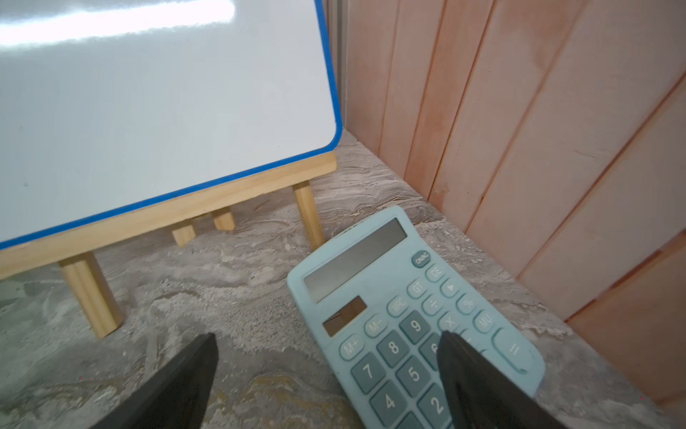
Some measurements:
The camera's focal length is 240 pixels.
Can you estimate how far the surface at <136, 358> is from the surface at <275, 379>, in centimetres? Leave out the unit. 11.0
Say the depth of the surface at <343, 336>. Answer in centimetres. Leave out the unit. 16.7
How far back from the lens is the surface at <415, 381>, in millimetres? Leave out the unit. 151
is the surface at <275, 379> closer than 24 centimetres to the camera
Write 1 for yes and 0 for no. 1
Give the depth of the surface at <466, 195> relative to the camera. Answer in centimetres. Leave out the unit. 28.7
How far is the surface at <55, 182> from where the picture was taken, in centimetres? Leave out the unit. 15.2
